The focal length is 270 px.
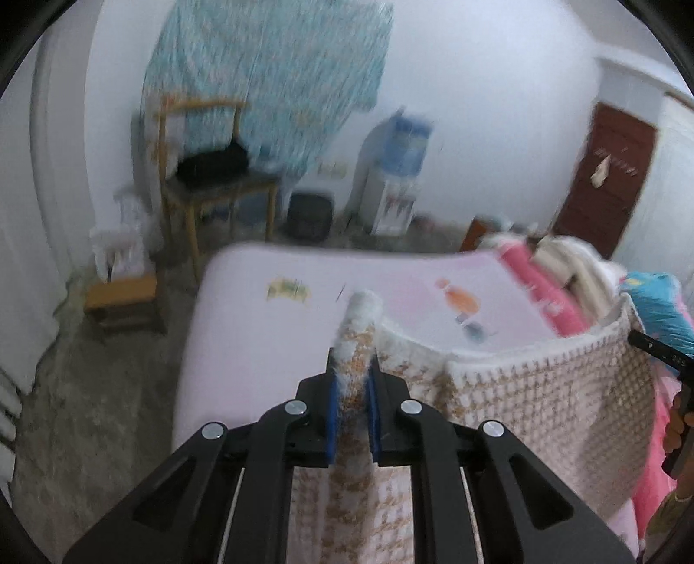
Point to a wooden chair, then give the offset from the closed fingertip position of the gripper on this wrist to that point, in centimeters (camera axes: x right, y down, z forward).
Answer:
(191, 207), offset (-48.8, -30.1, 57.8)

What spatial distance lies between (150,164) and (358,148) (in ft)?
3.926

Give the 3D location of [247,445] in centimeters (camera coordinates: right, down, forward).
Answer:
(-2.8, 4.3, 6.3)

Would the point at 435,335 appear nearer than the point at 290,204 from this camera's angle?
Yes

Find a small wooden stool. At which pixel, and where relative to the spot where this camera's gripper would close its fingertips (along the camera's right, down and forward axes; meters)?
[124, 300], offset (-0.698, -0.009, 0.495)

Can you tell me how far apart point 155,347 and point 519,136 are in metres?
2.576

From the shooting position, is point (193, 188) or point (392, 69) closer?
point (193, 188)

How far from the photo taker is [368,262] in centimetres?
47.5

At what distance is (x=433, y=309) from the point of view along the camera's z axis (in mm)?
411

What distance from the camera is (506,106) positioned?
1340 millimetres

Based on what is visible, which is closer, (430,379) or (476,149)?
(430,379)

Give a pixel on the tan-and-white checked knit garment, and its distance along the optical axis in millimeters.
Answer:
(542, 391), 149 millimeters

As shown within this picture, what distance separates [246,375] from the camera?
0.846 feet

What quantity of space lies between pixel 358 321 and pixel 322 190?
1.607 metres

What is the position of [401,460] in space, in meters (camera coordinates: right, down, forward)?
(0.016, 0.049, 0.066)

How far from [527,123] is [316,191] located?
1.784 m

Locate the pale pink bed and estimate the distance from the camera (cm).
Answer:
(243, 347), 28.2 cm

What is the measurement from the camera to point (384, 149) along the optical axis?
4.663 ft

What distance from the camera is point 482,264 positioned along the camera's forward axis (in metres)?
0.523

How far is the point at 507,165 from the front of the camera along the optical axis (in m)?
1.663

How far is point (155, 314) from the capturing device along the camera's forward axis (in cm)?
72.8
